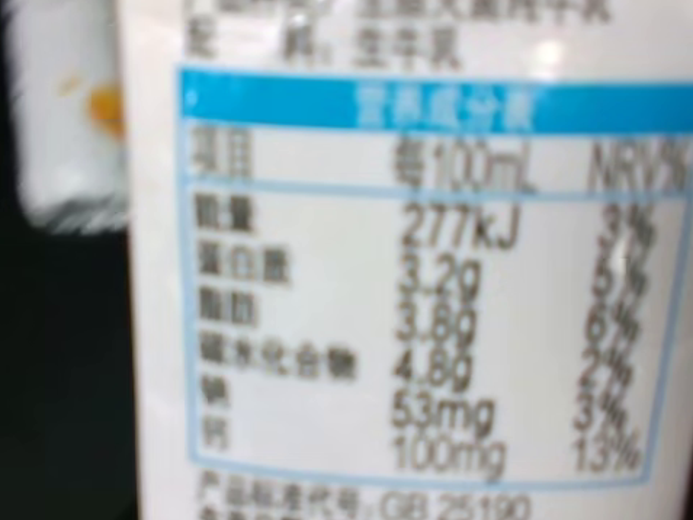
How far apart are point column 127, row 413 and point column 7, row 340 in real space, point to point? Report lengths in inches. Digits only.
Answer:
2.2
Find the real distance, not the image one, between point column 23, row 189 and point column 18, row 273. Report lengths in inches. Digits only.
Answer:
1.7
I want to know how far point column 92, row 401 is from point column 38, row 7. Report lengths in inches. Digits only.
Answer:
6.0
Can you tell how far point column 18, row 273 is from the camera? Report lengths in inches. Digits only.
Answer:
14.0
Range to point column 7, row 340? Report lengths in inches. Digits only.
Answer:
13.8
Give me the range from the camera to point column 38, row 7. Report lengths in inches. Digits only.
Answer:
13.2
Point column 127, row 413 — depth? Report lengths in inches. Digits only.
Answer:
13.5
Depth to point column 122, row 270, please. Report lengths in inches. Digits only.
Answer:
14.1
